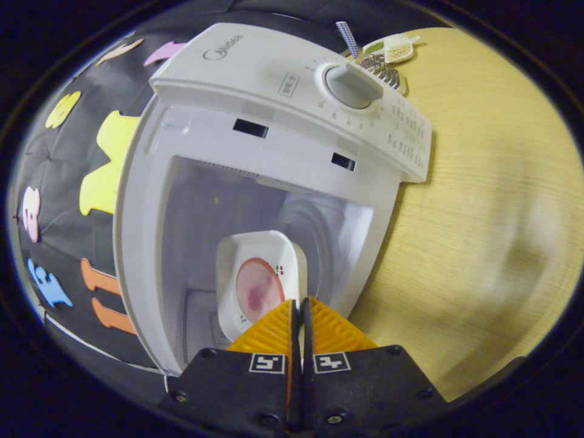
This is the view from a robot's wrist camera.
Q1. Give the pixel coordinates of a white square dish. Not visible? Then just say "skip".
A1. (261,255)

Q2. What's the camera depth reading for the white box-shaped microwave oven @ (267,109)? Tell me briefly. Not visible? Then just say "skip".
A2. About 3.8 inches.

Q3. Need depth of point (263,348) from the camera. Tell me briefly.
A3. 3.0 inches.

